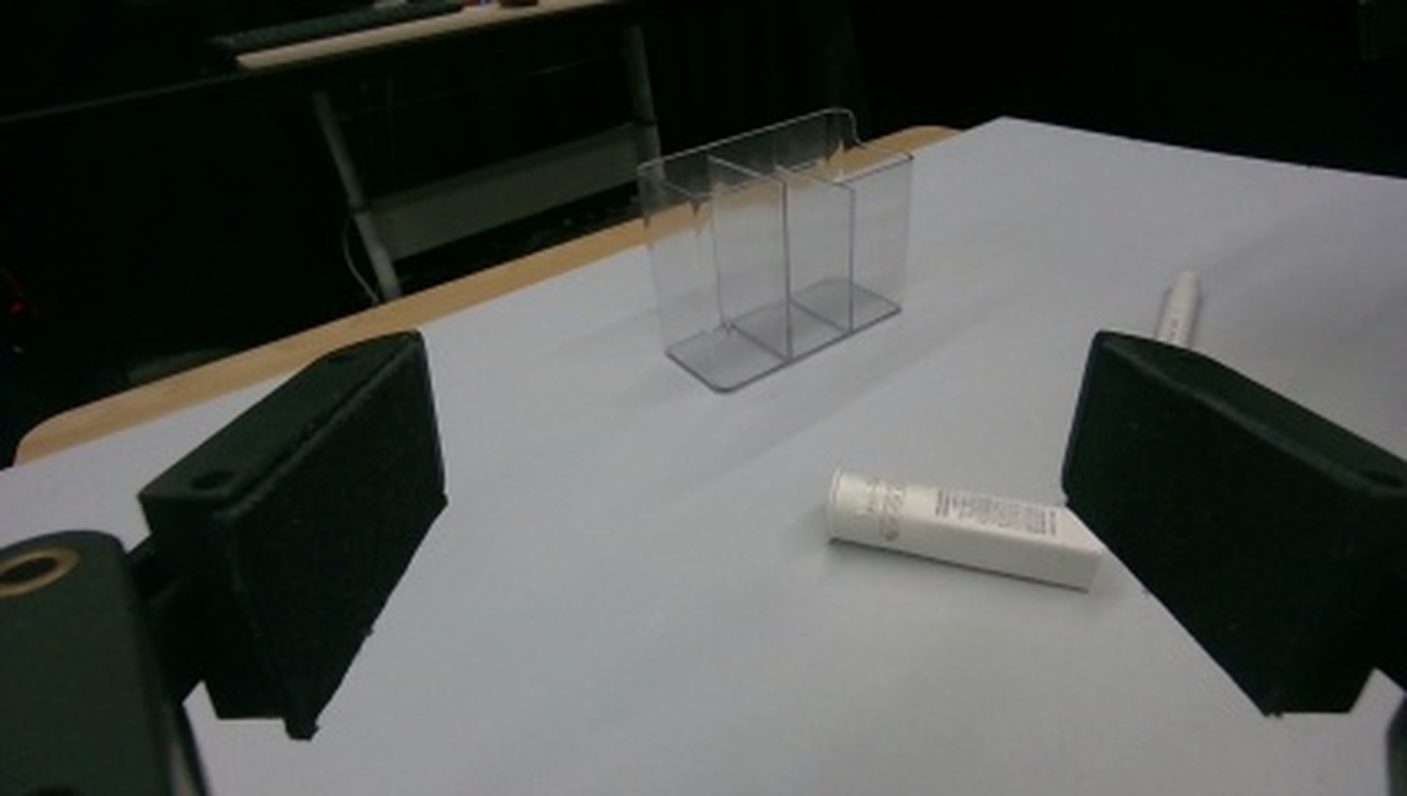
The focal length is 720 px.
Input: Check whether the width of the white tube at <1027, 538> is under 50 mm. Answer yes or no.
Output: Yes.
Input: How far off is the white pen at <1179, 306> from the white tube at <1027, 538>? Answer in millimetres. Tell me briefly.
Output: Estimated: 205 mm.
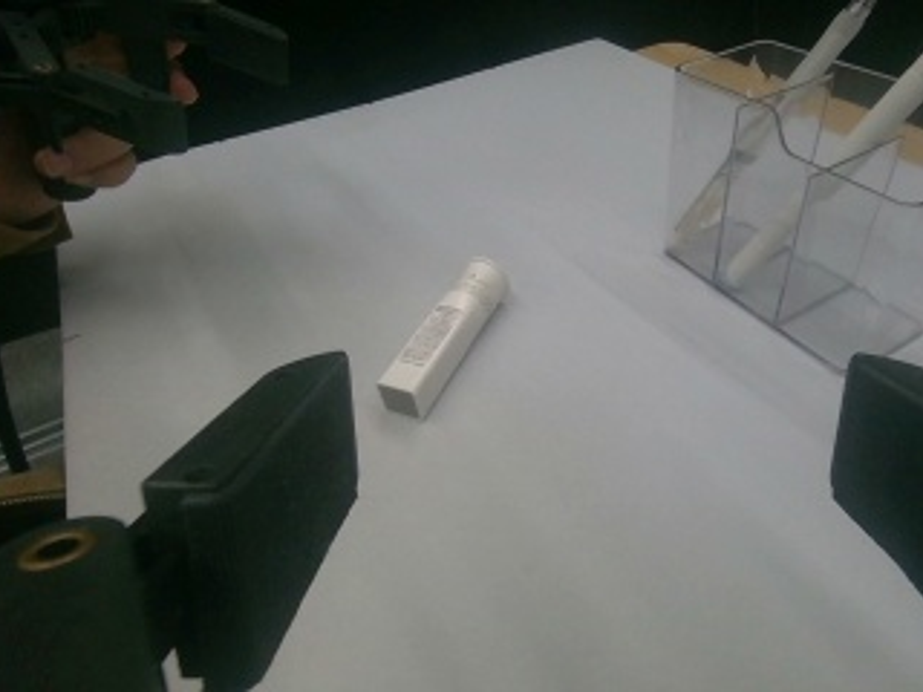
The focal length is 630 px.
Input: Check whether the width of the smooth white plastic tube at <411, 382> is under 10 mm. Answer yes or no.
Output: No.
